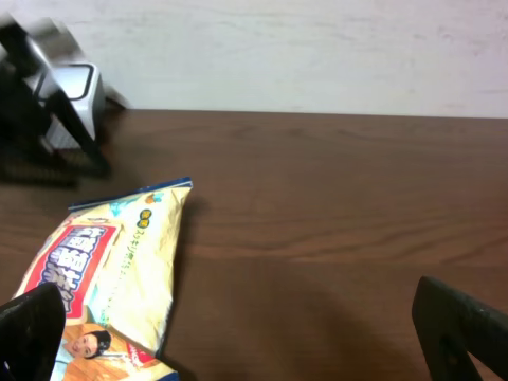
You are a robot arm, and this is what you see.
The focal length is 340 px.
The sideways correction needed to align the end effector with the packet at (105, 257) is 3.6 inches to the left.
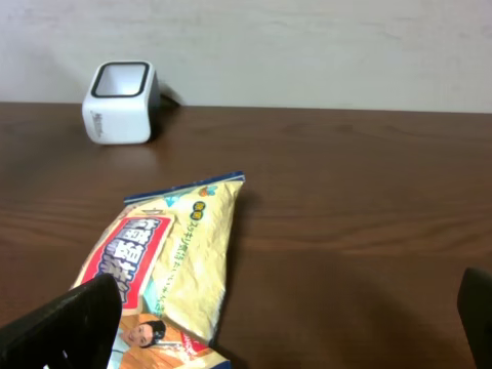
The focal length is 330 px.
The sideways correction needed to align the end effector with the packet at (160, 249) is 3.6 inches to the left.
